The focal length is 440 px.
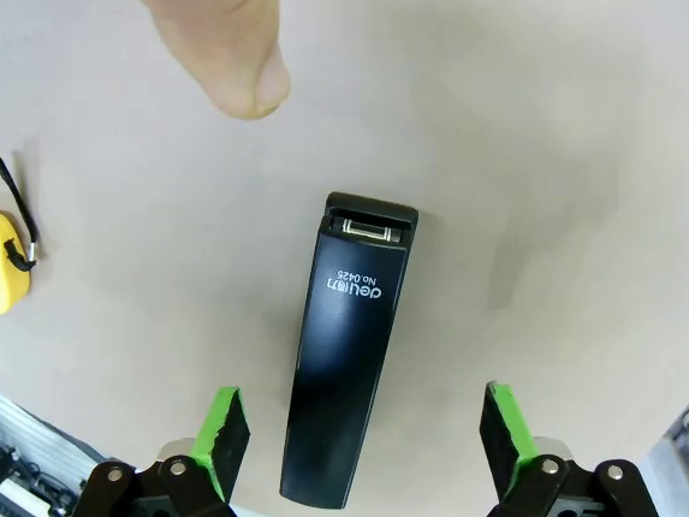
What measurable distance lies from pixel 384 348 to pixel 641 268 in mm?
111

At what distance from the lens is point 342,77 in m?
0.14

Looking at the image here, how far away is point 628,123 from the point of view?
0.12 m

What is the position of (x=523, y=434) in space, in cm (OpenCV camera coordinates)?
(5.1, 5.1, 11.1)

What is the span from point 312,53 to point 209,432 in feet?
0.40

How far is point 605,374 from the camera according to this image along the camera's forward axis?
0.17 metres

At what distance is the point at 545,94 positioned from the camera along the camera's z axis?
0.13 metres

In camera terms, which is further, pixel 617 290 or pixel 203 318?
pixel 203 318

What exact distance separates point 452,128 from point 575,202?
0.173 feet

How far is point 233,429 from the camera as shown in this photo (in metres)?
0.13

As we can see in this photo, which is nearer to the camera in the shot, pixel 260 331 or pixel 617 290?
pixel 617 290

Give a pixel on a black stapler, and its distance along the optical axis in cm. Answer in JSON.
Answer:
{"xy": [349, 361], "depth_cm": 13.2}

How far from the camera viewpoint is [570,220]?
14.5 centimetres

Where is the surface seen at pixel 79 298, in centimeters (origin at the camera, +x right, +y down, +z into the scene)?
(-13.8, 2.1, 19.9)

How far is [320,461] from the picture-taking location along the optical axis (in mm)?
145

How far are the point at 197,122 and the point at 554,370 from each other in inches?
7.12

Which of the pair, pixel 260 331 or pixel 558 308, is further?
pixel 260 331

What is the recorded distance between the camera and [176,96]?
0.479 feet
